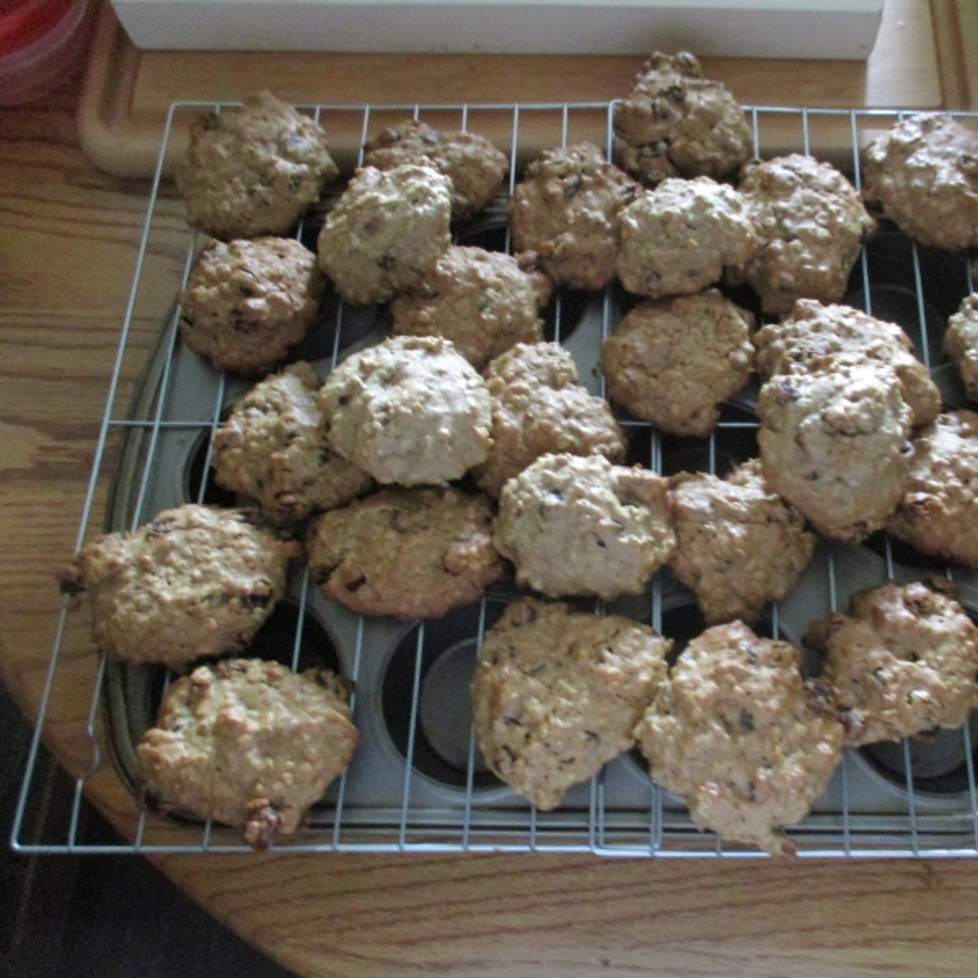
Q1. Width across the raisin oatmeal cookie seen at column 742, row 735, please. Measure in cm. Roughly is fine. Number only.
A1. 7

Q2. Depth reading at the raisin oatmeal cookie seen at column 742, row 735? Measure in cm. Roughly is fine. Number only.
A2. 59

